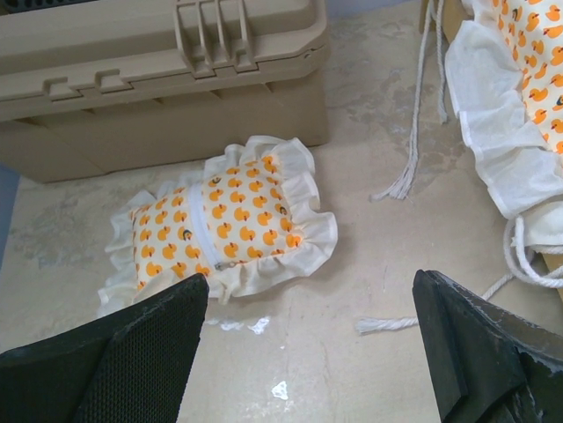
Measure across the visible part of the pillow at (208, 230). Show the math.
Real size ~ 25.7 cm
Endpoints: (112, 263), (317, 193)
Size in pixels = sqrt((317 - 112)**2 + (263 - 193)**2) = 217 px
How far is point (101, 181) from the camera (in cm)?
51.3
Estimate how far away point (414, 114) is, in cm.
50.2
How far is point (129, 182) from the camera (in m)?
0.51
